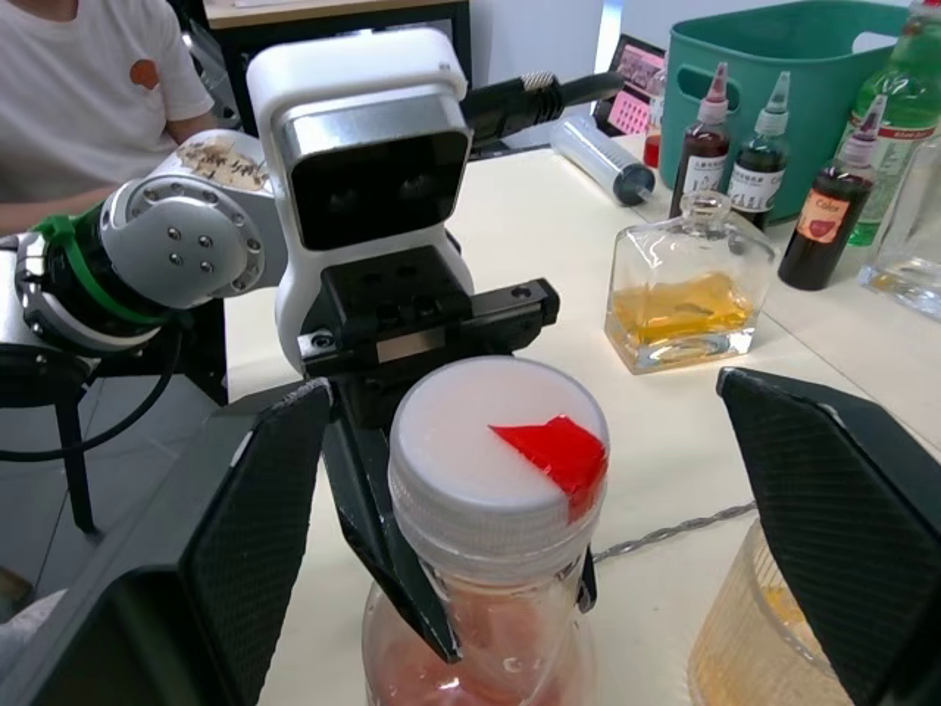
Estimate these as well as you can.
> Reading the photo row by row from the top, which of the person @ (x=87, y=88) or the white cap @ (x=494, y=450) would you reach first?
the person
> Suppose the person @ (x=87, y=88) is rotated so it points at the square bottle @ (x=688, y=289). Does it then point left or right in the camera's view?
right
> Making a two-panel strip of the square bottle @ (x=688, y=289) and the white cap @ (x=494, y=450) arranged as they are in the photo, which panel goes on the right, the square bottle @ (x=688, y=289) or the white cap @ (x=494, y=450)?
the square bottle
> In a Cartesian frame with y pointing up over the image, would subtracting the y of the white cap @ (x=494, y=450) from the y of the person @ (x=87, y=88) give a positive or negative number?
positive
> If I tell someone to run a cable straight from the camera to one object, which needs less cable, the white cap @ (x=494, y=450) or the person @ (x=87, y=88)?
the white cap
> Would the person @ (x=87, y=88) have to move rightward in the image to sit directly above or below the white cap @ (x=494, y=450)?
yes
